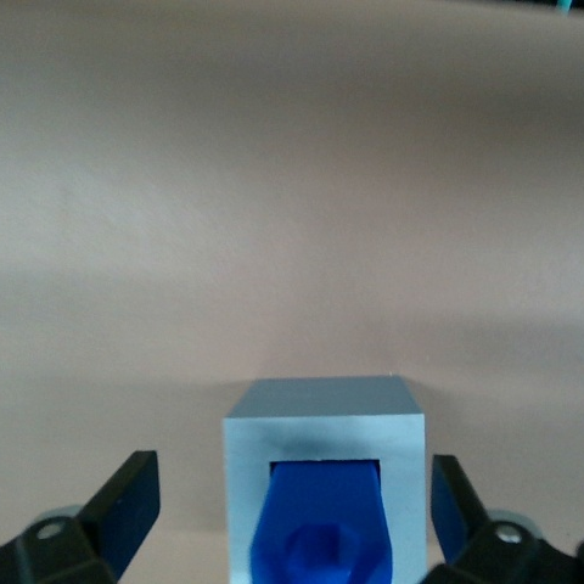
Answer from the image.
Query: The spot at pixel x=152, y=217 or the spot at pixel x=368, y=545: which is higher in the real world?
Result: The spot at pixel x=368, y=545.
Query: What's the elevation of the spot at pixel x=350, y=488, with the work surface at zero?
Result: 3.9 inches.
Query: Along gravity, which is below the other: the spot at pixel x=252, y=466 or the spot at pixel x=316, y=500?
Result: The spot at pixel x=252, y=466.
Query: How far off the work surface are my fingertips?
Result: 5.3 inches.
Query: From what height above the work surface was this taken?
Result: 11.3 inches.
